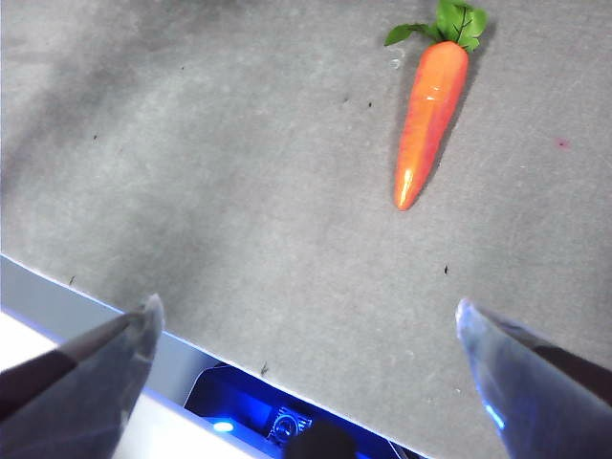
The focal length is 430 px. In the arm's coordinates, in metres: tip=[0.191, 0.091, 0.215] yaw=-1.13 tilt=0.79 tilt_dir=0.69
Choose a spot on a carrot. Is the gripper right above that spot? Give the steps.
Carrot: pixel (429, 106)
Spot straight below the gripper: (377, 366)
Gap right in the image ≈ 0.054 m
Gap up in the image ≈ 0.194 m
Image right, in the arm's axes = (cos(yaw), sin(yaw)) = (cos(-1.13), sin(-1.13)) = (0.427, -0.904)
Image up, in the arm's axes = (-sin(yaw), cos(yaw)) = (0.904, 0.427)
Move = gap right × image right + gap up × image up = 0.054 × (0.427, -0.904) + 0.194 × (0.904, 0.427) = (0.198, 0.034) m
Target = tip + move = (0.191, 0.091) + (0.198, 0.034) = (0.389, 0.125) m
Distance to move = √(0.198² + 0.034²) = 0.201 m
Lined up (within 0.02 m)? 0.201 ≥ 0.02, so no
